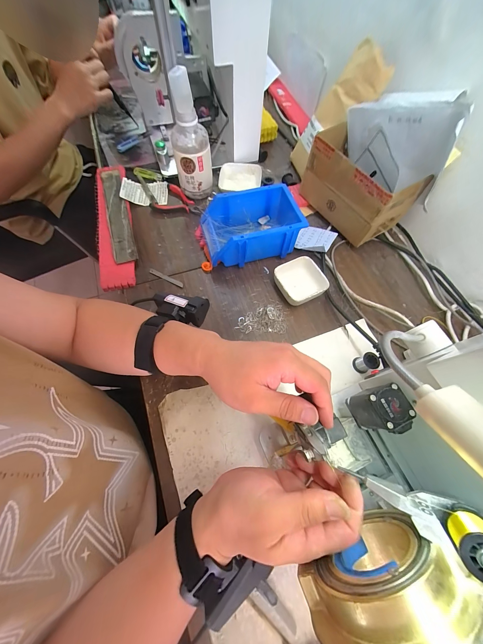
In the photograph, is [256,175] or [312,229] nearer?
[312,229]

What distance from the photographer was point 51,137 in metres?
0.55

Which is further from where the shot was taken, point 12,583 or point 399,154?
point 399,154

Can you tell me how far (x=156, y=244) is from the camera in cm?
49.1

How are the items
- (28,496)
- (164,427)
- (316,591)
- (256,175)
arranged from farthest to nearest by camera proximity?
1. (256,175)
2. (164,427)
3. (28,496)
4. (316,591)

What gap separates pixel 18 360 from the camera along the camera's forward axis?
0.770ft

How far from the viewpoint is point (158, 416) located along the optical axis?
34.9 cm

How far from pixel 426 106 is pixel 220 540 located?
614 mm

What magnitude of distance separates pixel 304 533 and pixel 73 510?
9.33 inches

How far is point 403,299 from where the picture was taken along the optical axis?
448 mm

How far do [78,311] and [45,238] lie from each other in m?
0.60

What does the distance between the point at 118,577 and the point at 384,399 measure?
1.066 feet

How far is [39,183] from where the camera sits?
2.089 feet

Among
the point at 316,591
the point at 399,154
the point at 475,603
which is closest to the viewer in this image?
the point at 475,603

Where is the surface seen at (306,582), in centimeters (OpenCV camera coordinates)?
(5.1, 20.3, 18.0)

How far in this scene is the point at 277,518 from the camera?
179mm

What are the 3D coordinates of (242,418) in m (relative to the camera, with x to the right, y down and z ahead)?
(0.002, 0.145, 0.348)

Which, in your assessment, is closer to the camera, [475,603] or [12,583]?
[475,603]

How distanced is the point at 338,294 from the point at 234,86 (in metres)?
0.55

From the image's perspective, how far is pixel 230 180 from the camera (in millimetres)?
589

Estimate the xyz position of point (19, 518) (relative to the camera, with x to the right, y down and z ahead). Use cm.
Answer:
(-19.3, 17.0, 20.1)

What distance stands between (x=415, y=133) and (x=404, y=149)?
0.077 feet

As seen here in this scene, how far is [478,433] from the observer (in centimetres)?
10.0
